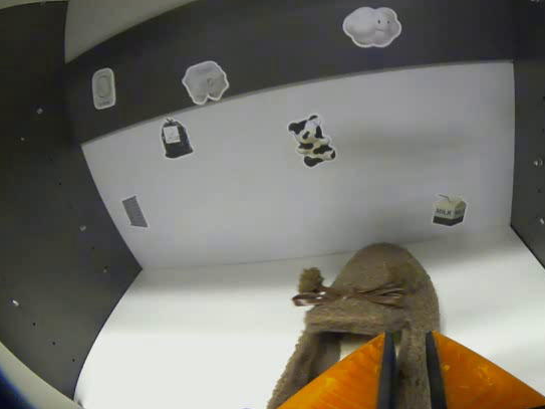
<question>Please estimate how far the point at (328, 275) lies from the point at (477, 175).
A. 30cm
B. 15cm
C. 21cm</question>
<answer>C</answer>
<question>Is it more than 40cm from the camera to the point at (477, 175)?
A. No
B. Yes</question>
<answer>A</answer>
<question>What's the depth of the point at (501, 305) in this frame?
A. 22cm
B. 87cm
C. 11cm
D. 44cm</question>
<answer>A</answer>
